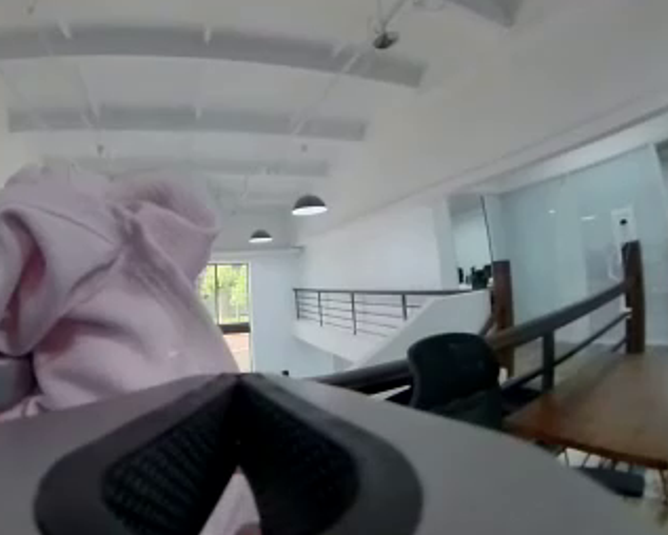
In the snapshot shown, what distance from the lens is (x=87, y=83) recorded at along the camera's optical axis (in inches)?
99.04

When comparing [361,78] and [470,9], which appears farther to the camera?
[361,78]

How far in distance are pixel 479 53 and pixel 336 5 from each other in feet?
5.939

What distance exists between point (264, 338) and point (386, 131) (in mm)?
4843

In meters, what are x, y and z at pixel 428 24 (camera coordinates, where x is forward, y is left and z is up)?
(2.781, -1.130, 2.426)

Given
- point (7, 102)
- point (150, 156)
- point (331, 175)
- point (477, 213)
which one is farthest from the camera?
point (331, 175)

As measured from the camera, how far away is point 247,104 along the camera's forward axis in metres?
3.842

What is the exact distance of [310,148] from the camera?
5.186 metres

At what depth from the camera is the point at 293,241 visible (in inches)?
282.18

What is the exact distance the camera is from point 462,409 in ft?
2.761

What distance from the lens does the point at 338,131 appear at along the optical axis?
4770mm

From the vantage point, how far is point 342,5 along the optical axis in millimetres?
2413

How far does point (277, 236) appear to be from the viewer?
6998 millimetres

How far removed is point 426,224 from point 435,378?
399.0cm

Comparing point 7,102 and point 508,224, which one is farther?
point 508,224

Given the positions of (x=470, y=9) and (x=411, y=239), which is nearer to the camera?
(x=470, y=9)

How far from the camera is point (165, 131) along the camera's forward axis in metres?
3.806

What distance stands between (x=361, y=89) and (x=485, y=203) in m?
2.595

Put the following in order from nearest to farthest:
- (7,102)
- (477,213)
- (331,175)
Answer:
(7,102), (477,213), (331,175)

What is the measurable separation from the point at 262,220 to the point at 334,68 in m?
4.090

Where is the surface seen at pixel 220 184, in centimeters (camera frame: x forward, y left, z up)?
(551.5, 209.3, 154.3)

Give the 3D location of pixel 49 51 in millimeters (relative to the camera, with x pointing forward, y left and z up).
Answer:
(1726, 2553, 1982)

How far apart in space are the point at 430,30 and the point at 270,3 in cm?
175.0
